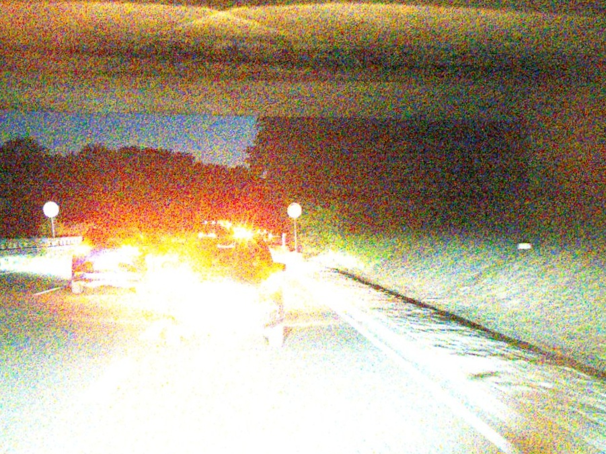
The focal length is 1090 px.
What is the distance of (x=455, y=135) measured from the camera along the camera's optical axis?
5808cm

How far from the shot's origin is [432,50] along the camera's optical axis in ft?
89.9

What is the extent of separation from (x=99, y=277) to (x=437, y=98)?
14.5 meters

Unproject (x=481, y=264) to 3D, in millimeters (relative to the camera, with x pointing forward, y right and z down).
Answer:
(32240, 5235, 1049)

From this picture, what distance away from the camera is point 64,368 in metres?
12.4

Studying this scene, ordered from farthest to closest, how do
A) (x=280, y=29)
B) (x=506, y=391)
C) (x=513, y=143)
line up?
1. (x=513, y=143)
2. (x=280, y=29)
3. (x=506, y=391)

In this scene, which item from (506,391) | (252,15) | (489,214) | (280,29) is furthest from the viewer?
(489,214)

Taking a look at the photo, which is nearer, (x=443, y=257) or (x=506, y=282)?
(x=506, y=282)

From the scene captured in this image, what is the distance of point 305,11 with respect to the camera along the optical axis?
2111 centimetres

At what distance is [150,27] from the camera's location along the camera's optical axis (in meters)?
23.0

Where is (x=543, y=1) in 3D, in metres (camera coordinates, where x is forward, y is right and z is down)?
(20.07, 4.38, -3.92)

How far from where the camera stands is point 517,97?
1390 inches

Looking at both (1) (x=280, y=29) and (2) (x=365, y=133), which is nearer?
(1) (x=280, y=29)

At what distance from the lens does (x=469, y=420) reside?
30.5 feet

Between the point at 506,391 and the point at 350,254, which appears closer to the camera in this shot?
the point at 506,391

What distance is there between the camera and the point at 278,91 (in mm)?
32267

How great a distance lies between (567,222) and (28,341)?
18.8m

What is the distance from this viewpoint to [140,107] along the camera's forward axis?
3947 cm

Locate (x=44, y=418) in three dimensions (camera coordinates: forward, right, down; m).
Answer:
(9.04, -2.18, 1.53)

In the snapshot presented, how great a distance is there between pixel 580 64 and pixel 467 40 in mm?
7895

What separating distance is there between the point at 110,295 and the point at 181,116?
19.3 m

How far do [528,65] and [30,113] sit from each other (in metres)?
20.9

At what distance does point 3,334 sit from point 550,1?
36.8 feet
